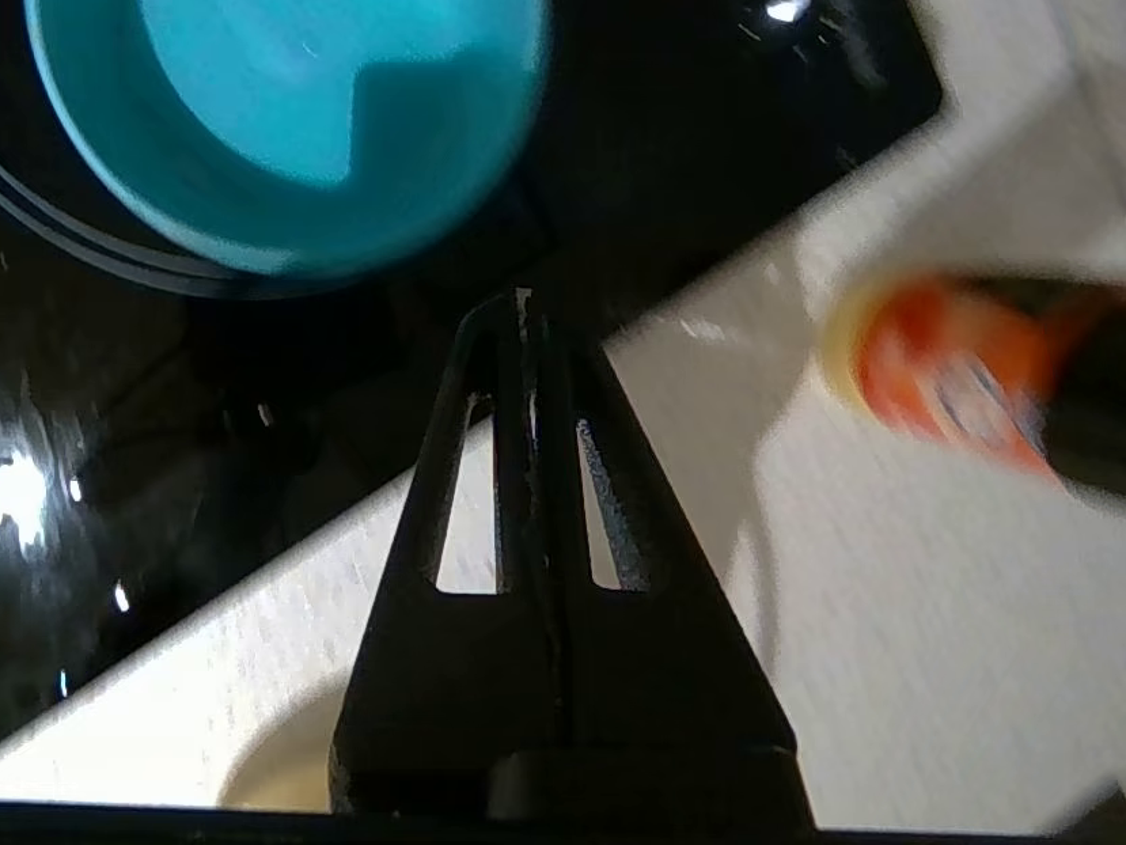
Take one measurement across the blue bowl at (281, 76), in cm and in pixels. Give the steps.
True size ≈ 11.3 cm
Opposite edges: (41, 76), (545, 76)
Size in pixels = 545 - 41 = 504 px
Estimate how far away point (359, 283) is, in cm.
26.0
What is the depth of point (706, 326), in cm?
28.6
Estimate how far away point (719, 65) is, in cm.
27.1
